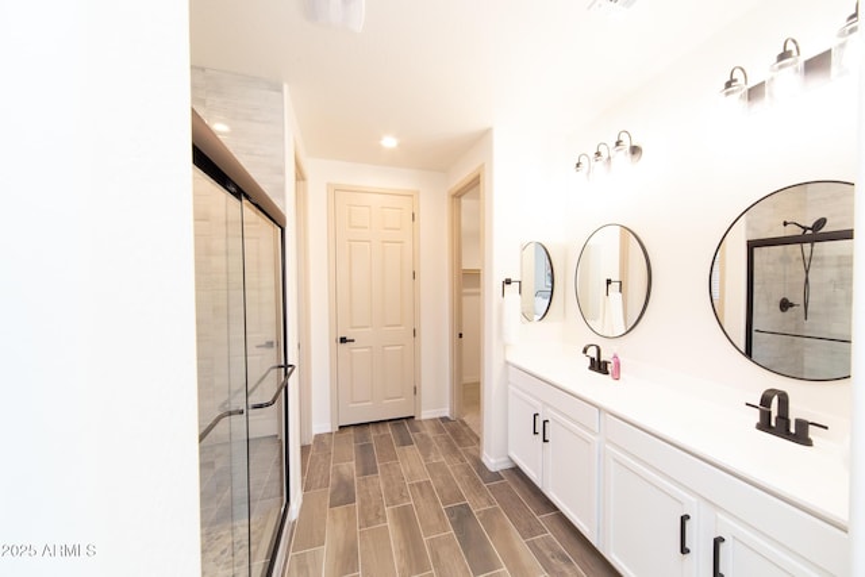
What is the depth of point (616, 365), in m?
1.88
